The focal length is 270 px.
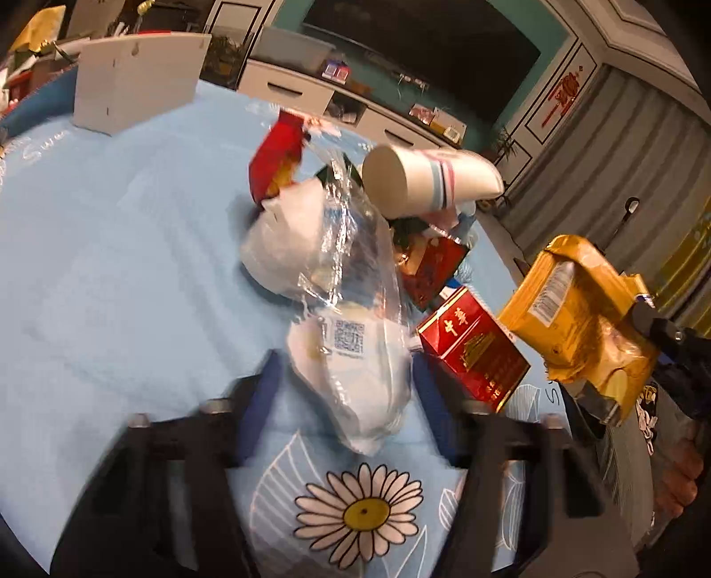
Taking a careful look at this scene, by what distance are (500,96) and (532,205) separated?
1095 millimetres

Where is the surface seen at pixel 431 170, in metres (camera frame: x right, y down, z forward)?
(0.055, -0.073, 0.155)

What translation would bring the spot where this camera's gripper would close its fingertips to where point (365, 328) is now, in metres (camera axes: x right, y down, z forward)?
(0.009, -0.016, -0.014)

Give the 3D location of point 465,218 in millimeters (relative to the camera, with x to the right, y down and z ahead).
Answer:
(97, -54, 199)

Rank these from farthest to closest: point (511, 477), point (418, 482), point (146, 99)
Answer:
point (146, 99), point (511, 477), point (418, 482)

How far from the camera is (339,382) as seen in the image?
0.334 ft

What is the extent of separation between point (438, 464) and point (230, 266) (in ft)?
0.600

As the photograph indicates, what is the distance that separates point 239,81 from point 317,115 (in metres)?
0.582

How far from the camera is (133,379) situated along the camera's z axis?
0.312 feet

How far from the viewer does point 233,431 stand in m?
0.066

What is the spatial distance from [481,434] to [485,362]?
0.124 m

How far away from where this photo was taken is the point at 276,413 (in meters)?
0.121

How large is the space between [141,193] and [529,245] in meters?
2.727

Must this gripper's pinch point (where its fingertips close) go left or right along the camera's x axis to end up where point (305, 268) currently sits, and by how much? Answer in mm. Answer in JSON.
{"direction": "left", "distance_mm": 18}

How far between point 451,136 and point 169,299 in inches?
88.77

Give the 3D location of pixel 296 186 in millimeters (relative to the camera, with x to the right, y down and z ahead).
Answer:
(-27, -55, 145)

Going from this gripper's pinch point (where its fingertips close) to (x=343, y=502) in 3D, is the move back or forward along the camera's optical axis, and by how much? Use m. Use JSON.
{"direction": "back", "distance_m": 0.028}

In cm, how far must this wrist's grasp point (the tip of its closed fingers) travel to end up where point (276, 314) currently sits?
5.2

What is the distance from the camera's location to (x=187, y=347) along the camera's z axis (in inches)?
4.73

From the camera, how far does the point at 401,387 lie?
0.108m

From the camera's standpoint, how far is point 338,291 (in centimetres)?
12.5

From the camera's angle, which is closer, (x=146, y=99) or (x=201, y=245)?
(x=201, y=245)

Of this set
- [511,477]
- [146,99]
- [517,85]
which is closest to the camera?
[511,477]

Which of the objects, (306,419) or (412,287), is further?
(412,287)

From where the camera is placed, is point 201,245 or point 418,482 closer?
point 418,482

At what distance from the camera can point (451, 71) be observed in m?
1.438

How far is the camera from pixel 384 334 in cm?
11.8
